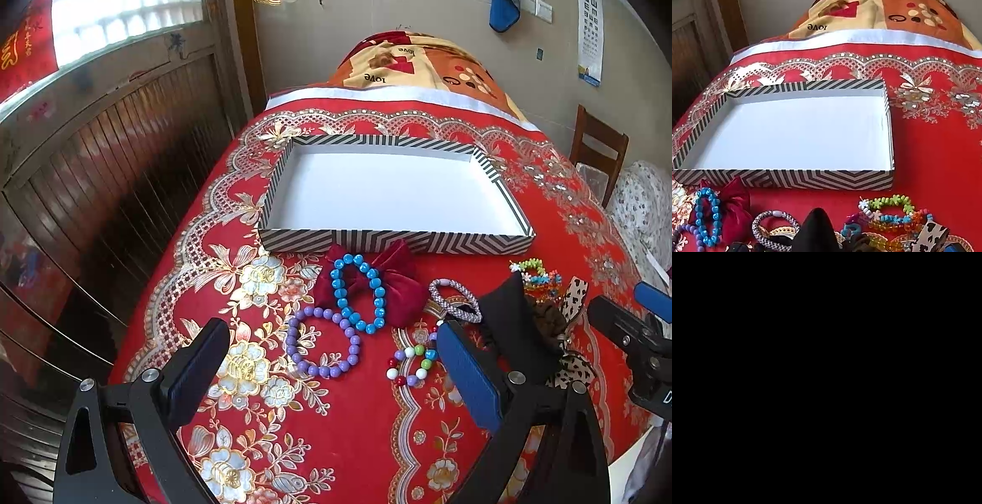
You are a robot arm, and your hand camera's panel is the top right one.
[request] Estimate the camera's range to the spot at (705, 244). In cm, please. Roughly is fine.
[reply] 24 centimeters
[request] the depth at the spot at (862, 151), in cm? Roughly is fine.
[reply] 33 centimeters
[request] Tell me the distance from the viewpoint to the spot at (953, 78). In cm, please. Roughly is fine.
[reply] 47 centimeters
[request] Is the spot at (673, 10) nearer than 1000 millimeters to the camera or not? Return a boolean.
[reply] True
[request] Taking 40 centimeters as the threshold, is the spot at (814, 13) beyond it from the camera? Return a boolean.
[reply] True
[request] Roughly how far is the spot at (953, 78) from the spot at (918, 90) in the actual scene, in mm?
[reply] 99 millimeters
